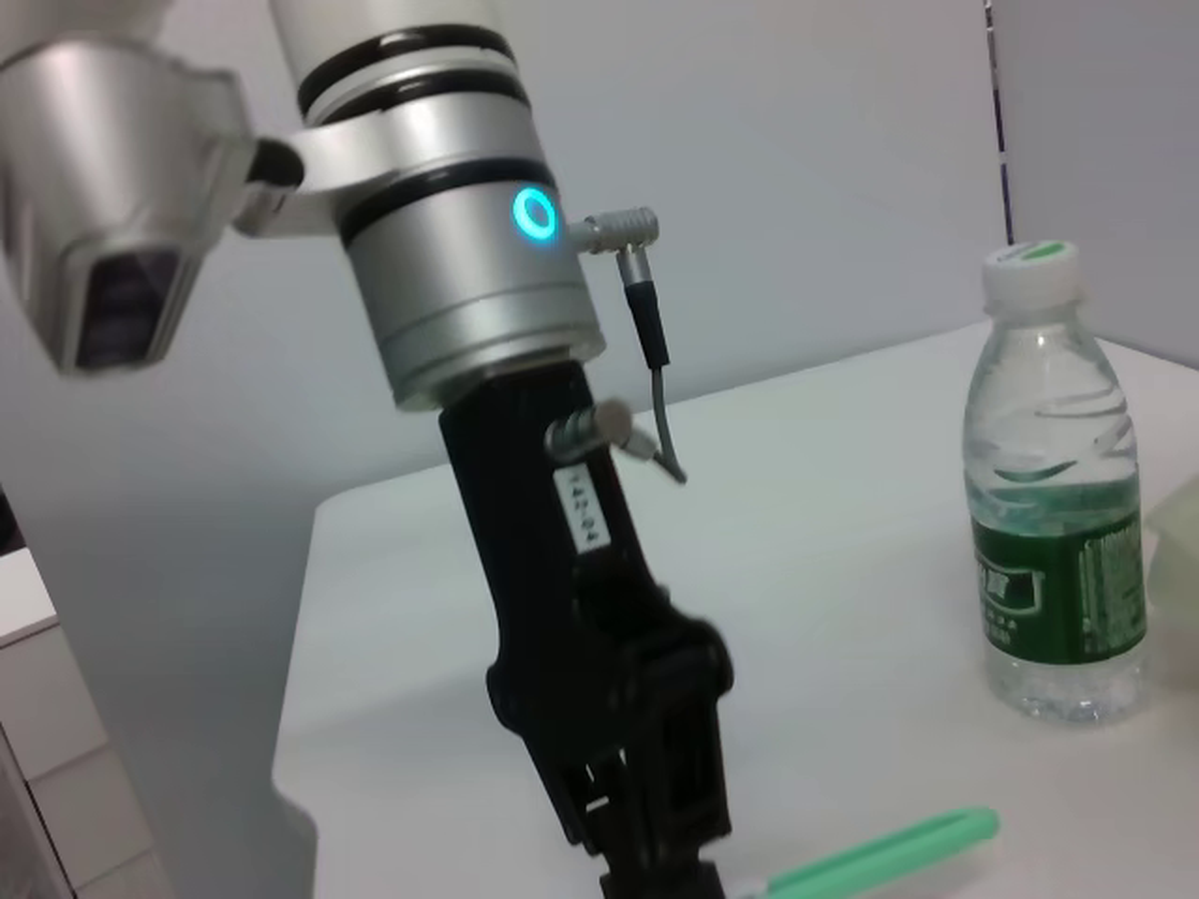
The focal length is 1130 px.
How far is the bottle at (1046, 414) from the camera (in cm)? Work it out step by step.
True size ≈ 17.9 cm
Edges: (1034, 245), (1070, 721)
Size in pixels = √((1070 − 1034)² + (721 − 245)²) = 477 px
Depth = focal length × true size / size in pixels = 1130 × 17.9 / 477 = 42.4 cm
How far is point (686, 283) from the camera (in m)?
0.908
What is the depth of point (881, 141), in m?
0.893
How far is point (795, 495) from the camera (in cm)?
69.4
